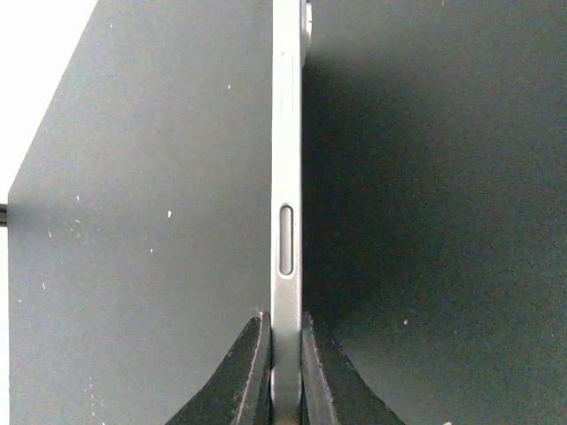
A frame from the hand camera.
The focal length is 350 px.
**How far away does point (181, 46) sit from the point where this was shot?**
I'd estimate 23.9 centimetres.

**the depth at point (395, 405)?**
It's 11.8 centimetres away.

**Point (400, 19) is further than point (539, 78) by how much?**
3.1 centimetres, approximately.

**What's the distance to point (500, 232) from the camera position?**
It's about 10.3 centimetres away.

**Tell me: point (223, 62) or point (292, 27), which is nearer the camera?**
Looks like point (292, 27).

